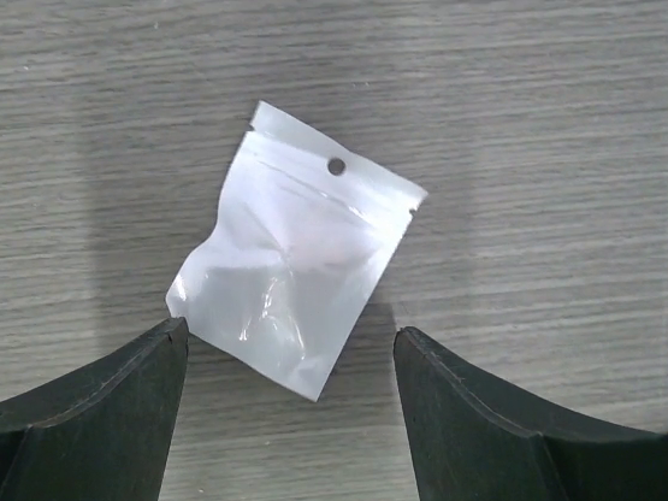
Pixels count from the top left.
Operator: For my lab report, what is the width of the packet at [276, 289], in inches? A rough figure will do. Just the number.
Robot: 2
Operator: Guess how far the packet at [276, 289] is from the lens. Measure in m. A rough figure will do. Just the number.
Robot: 0.15
